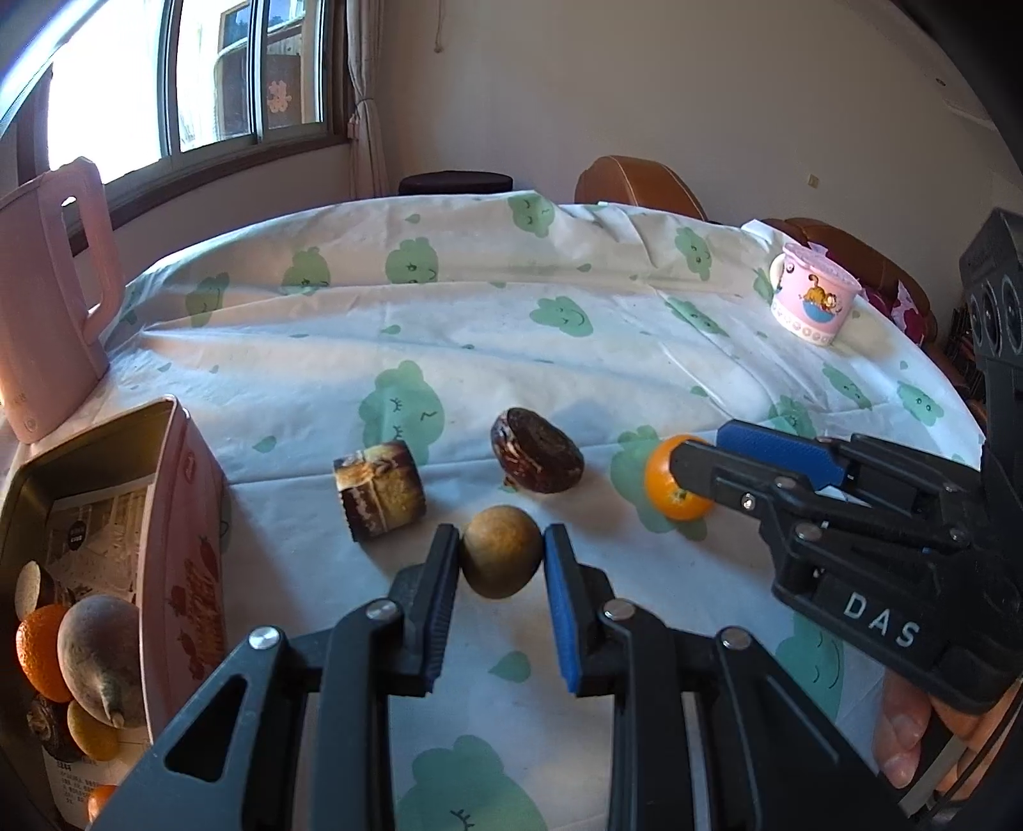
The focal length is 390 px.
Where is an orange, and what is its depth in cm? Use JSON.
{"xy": [676, 503], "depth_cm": 14.3}
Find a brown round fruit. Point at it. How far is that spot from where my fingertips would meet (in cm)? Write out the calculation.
Where the fingertips would meet: at (499, 539), depth ≈ 13.1 cm
Brown round fruit: at (502, 543), depth ≈ 10.8 cm
Ahead = object depth − fingertip depth = 10.8 − 13.1 = -2.3 cm
Right of the fingertips ≈ 0.1 cm
Down from the fingertips ≈ -0.5 cm
Straight-line distance = √(ahead² + right² + down²) = √((-2.3)² + 0.1² + (-0.5)²) = 2.4 cm
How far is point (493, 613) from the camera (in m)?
0.126
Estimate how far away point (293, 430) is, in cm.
18.0
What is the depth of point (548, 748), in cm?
9.3
